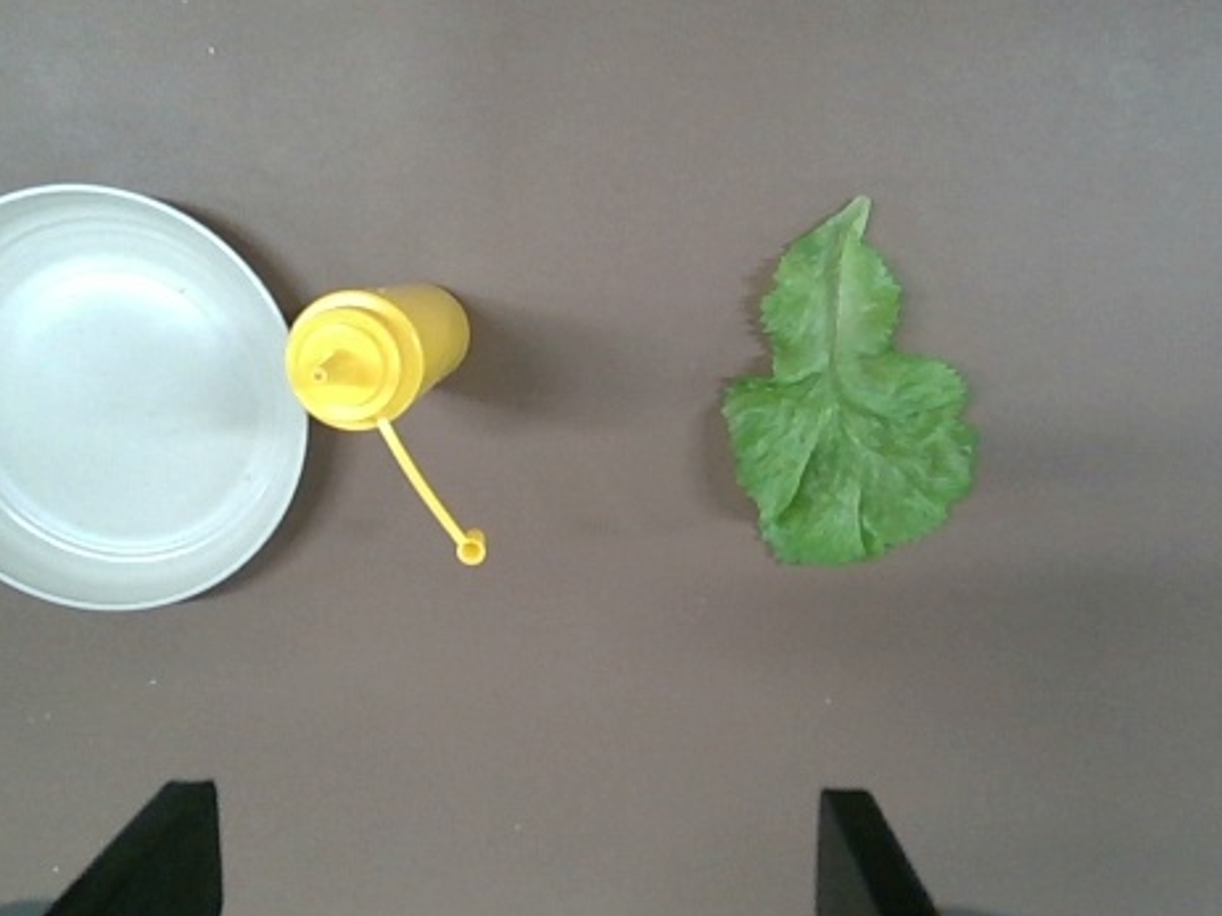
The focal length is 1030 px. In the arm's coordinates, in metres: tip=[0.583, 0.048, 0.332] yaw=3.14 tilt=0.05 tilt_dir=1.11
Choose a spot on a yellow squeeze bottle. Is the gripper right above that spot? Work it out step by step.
Yellow squeeze bottle: pixel (368, 349)
Spot straight below the gripper: (580, 454)
Gap right in the picture ≈ -0.065 m
Gap up in the picture ≈ 0.062 m
Picture right, in the arm's axes = (cos(yaw), sin(yaw)) = (cos(3.14), sin(3.14)) = (-1.000, 0.002)
Picture up, in the arm's axes = (-sin(yaw), cos(yaw)) = (-0.002, -1.000)
Move = gap right × picture right + gap up × picture up = -0.065 × (-1.000, 0.002) + 0.062 × (-0.002, -1.000) = (0.065, -0.062) m
New position = tip + move = (0.583, 0.048) + (0.065, -0.062) = (0.648, -0.014) m
Distance to move = √(0.065² + (-0.062)²) = 0.090 m
Lined up (within 0.02 m)? 0.090 ≥ 0.02, so no
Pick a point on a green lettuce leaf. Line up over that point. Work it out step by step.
Green lettuce leaf: pixel (848, 436)
Spot straight below the gripper: (580, 454)
Gap right in the picture ≈ 0.125 m
Gap up in the picture ≈ 0.009 m
Picture right, in the arm's axes = (cos(yaw), sin(yaw)) = (cos(3.14), sin(3.14)) = (-1.000, 0.002)
Picture up, in the arm's axes = (-sin(yaw), cos(yaw)) = (-0.002, -1.000)
Move = gap right × picture right + gap up × picture up = 0.125 × (-1.000, 0.002) + 0.009 × (-0.002, -1.000) = (-0.125, -0.009) m
New position = tip + move = (0.583, 0.048) + (-0.125, -0.009) = (0.458, 0.039) m
Distance to move = √((-0.125)² + (-0.009)²) = 0.125 m
Lined up before moving (within 0.02 m)? 0.125 ≥ 0.02, so no
